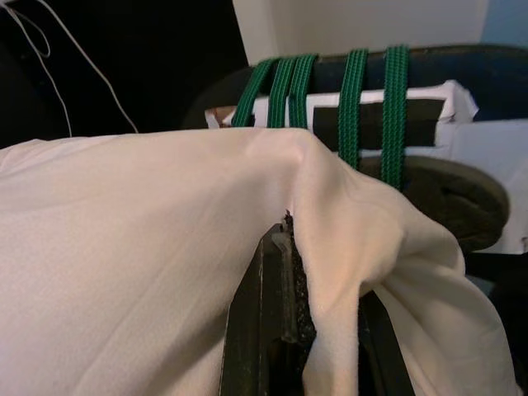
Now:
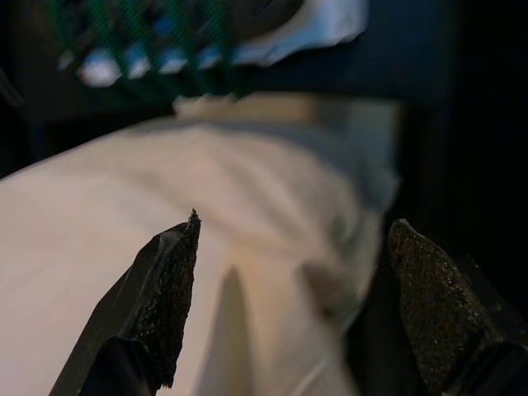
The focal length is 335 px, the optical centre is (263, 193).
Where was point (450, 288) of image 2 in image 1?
on the gripper
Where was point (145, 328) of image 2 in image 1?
on the gripper
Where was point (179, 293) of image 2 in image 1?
on the gripper
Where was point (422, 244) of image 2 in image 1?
on the gripper
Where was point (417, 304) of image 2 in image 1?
on the gripper
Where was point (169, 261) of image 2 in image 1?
on the gripper
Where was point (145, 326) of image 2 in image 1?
on the gripper
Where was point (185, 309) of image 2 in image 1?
on the gripper
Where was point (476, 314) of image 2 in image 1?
on the gripper
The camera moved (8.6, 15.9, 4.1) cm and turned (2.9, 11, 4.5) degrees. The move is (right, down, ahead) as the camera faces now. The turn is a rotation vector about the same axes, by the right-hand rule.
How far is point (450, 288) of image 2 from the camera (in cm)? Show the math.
Same point in image 1: it moves with the camera, so can't triangulate
Depth by eye ≈ 7.8 cm
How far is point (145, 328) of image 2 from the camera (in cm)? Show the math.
Same point in image 1: it moves with the camera, so can't triangulate
Depth by eye ≈ 6.9 cm
